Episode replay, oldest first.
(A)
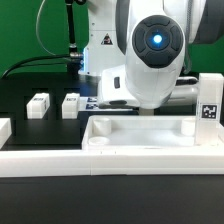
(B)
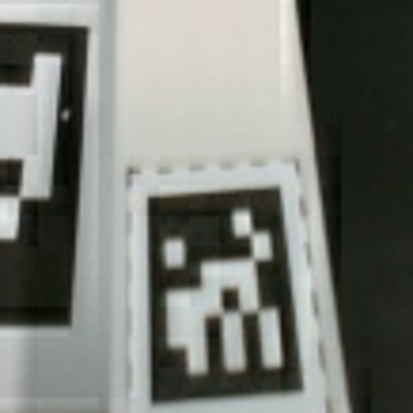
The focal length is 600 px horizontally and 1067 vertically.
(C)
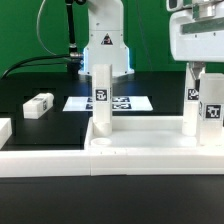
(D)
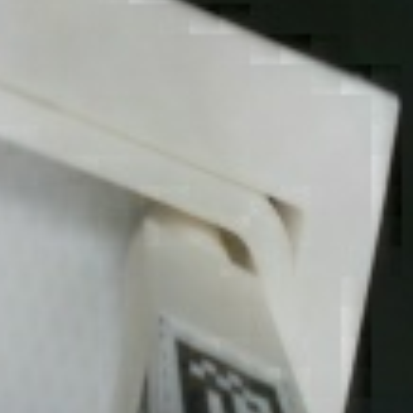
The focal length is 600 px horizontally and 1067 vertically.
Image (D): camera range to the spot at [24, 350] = 17.8 cm
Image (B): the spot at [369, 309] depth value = 12.0 cm
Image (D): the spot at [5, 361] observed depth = 17.8 cm
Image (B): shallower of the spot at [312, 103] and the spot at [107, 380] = the spot at [107, 380]
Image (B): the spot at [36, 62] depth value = 13.6 cm
